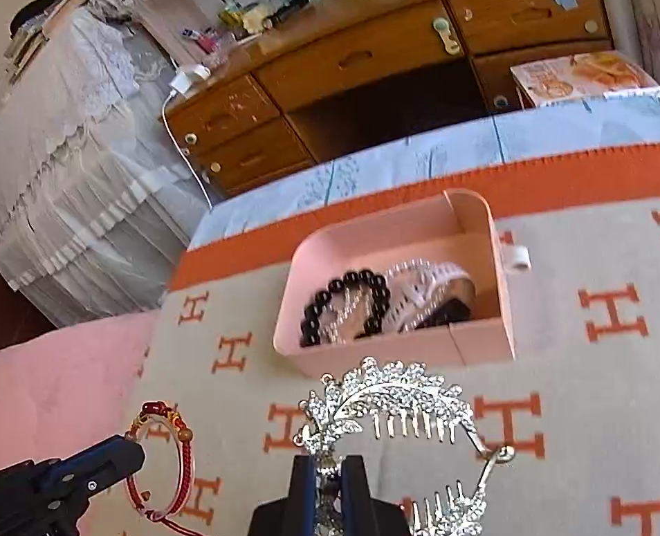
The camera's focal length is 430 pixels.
### How far do you reckon the point at column 607, row 375 is from the point at column 60, row 92 in cm? Round it. Don't use digits.
one hundred sixty-one centimetres

### I'm checking: the point at column 182, row 122 further than 200 centimetres from the camera? Return a boolean.
false

### Tell me if the point at column 474, row 277 is beyond 70 centimetres from the camera. Return a boolean.
false

### From where this photo was taken, how far away is the point at column 207, row 203 in cm? Round it. Don't use digits.
one hundred thirty-nine centimetres

### How far does the point at column 60, row 92 lie from the point of view of this shot in cm? Round it. Don't use digits.
one hundred sixteen centimetres

### Which has the lower depth value, the point at column 199, row 117 or the point at column 91, row 305?
the point at column 199, row 117

### Camera distance of the point at column 607, row 375 in cm? Round it. Don't use digits.
twenty-three centimetres

